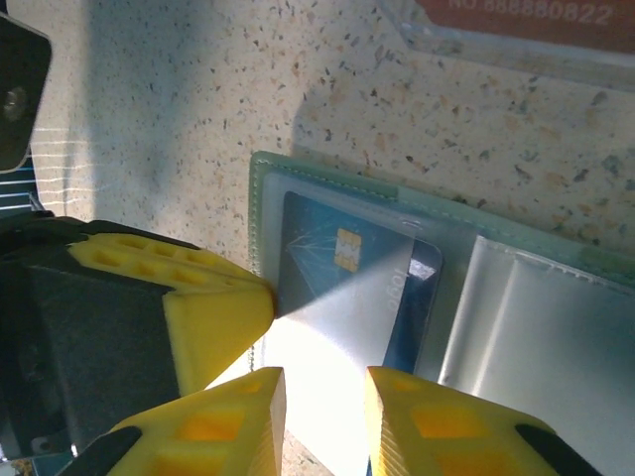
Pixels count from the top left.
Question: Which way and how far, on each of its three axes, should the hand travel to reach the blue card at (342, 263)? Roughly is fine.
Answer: right by 0 inches, up by 1 inch, forward by 1 inch

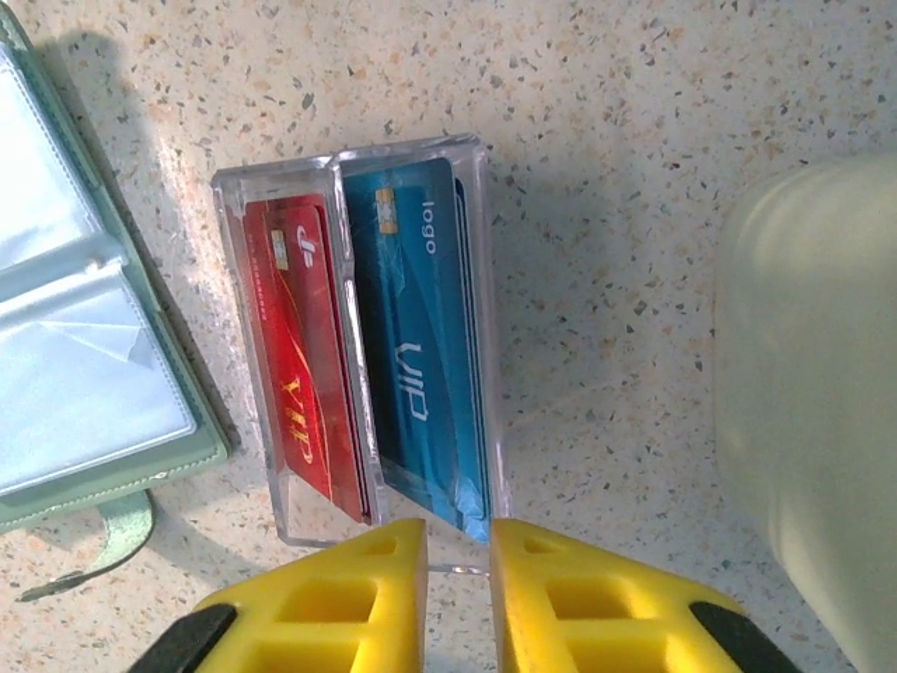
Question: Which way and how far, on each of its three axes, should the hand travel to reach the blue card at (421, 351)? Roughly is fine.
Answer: left by 0 inches, up by 0 inches, forward by 2 inches

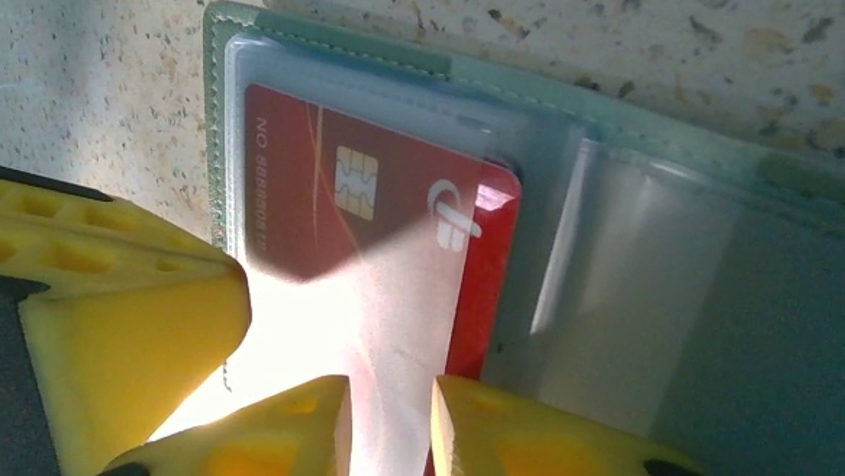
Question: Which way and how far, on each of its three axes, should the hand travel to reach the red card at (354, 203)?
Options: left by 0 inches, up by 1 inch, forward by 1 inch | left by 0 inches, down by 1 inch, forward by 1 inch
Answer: left by 0 inches, up by 1 inch, forward by 1 inch

